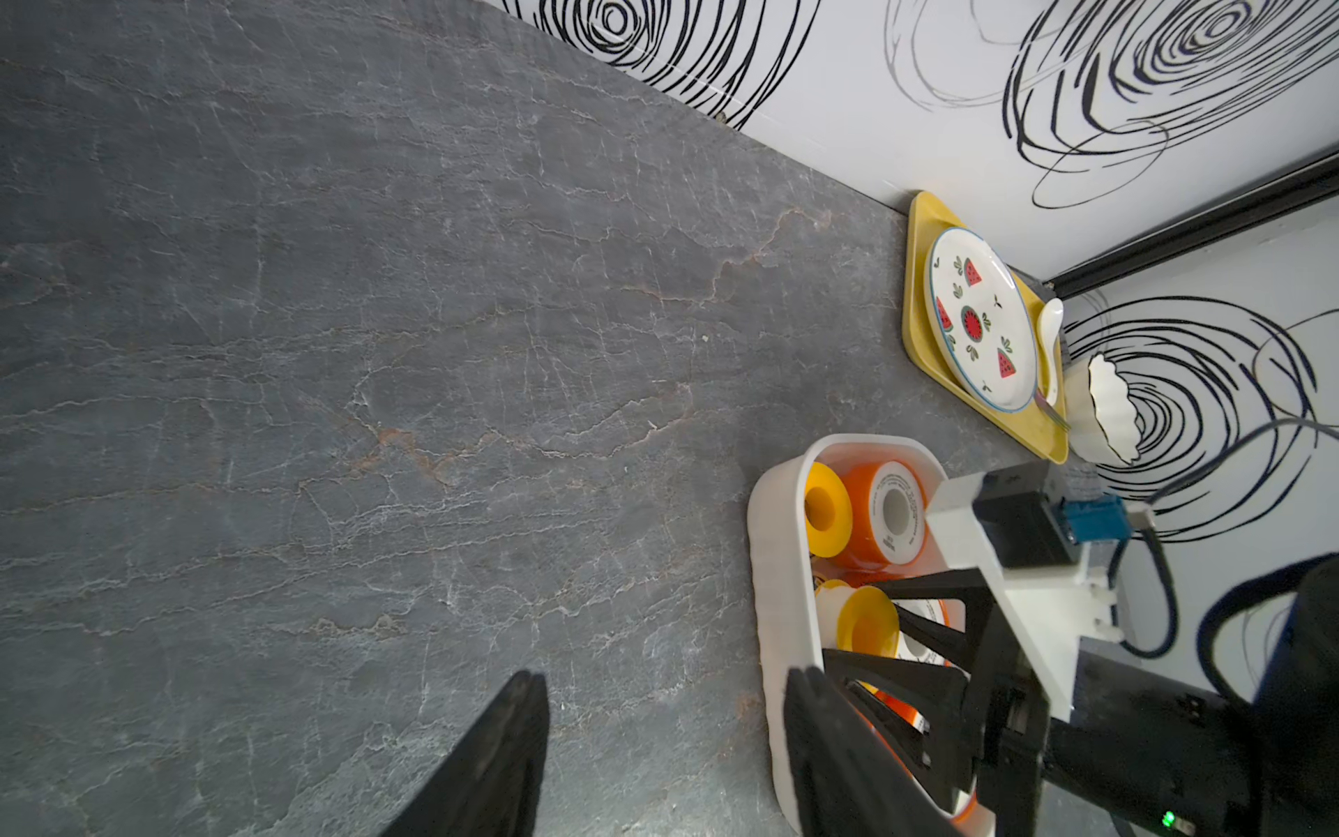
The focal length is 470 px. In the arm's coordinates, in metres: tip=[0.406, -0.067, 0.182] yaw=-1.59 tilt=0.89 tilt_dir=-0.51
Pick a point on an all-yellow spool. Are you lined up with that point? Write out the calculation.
All-yellow spool: at (829, 511)
Spot straight below the gripper: (496, 619)
Gap right in the image: about 0.202 m
Gap up in the image: about 0.058 m
Image right, in the arm's axes = (cos(yaw), sin(yaw)) = (cos(-1.59), sin(-1.59)) = (-0.019, -1.000)
Image up, in the arm's axes = (-sin(yaw), cos(yaw)) = (1.000, -0.019)
Move = gap right * image right + gap up * image up = 0.202 * (-0.019, -1.000) + 0.058 * (1.000, -0.019) = (0.054, -0.203) m
Goal = tip + move = (0.406, -0.067) + (0.054, -0.203) = (0.460, -0.270) m
Distance to move = sqrt(0.054^2 + (-0.203)^2) = 0.210 m
Lined up (within 0.02 m)? 0.210 >= 0.02, so no
